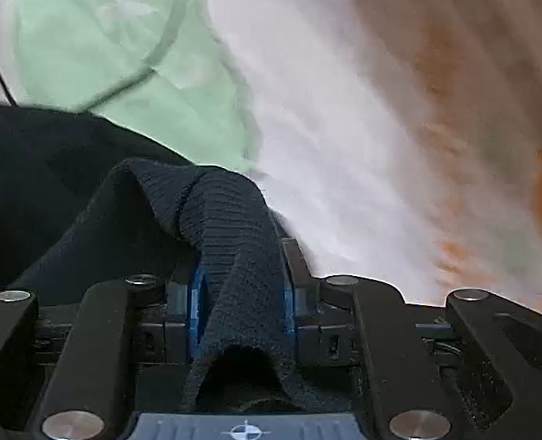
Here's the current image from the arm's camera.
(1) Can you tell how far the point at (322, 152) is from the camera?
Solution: Around 528 millimeters.
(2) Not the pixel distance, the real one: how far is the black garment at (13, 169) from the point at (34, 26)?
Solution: Around 108 millimeters.
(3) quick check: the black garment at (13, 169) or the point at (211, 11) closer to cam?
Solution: The black garment at (13, 169).
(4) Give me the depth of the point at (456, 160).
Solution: Around 847 millimeters.
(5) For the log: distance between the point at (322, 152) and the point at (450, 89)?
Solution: Around 542 millimeters.
